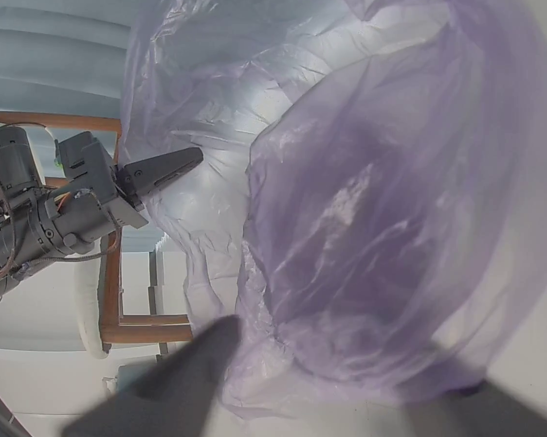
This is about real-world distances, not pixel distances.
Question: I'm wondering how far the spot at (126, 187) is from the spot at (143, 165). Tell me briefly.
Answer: About 2.5 cm.

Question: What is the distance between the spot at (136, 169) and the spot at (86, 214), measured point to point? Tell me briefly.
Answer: About 5.9 cm.

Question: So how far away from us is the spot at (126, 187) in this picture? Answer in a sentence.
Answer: That's 20.5 cm.

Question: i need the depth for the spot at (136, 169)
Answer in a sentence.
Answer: The depth is 21.1 cm.

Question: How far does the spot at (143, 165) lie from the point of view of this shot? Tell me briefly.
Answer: Maybe 21.3 cm.

